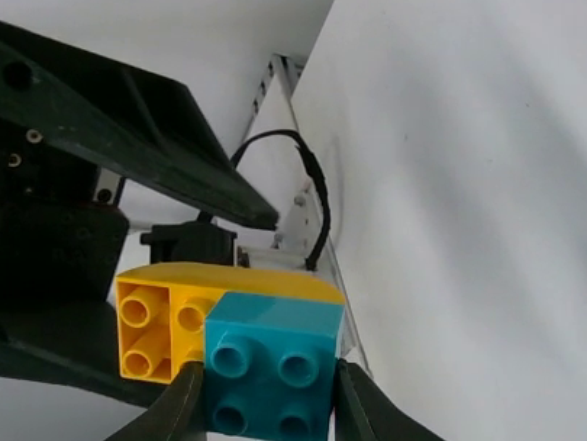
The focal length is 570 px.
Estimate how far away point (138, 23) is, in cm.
69.2
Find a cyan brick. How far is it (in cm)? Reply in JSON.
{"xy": [270, 347], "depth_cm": 13.0}
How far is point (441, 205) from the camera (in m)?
0.407
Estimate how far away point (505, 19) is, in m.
0.359
